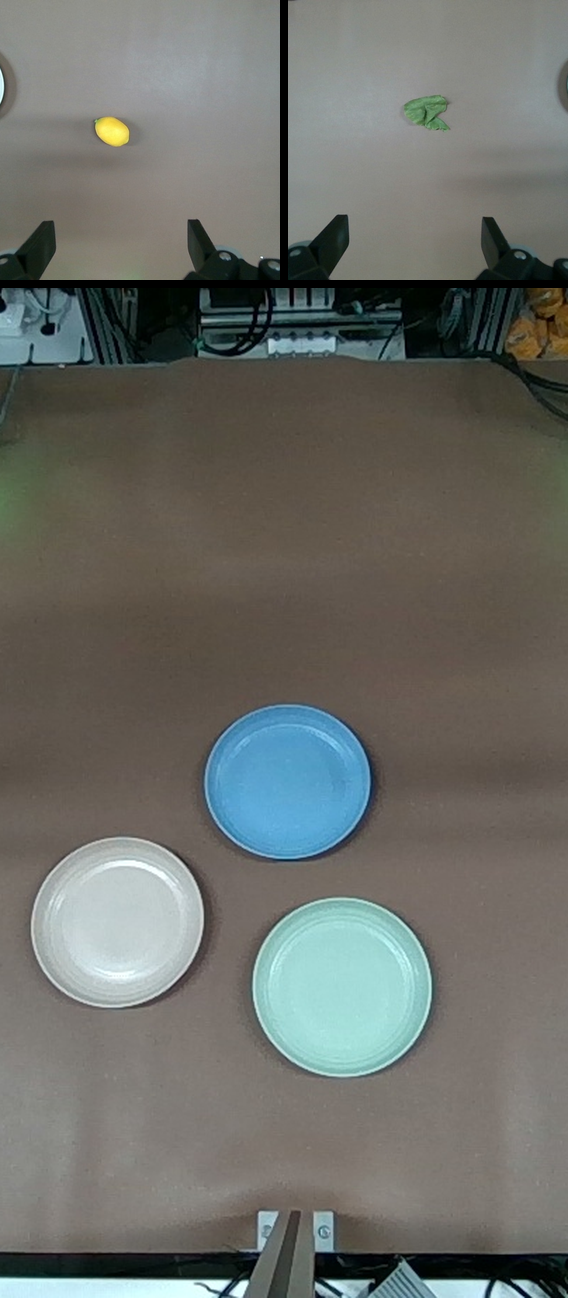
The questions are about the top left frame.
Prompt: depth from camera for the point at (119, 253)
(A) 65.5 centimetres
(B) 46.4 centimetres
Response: (A)

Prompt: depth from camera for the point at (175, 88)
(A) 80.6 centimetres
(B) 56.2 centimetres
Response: (B)

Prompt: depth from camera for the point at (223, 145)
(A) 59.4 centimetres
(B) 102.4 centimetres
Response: (A)

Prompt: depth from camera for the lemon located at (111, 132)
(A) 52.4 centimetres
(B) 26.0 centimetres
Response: (A)

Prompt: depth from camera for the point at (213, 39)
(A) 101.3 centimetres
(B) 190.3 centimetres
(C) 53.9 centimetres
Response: (C)

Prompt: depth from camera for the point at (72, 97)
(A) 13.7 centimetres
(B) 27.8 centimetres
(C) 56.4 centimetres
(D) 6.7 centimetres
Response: (C)

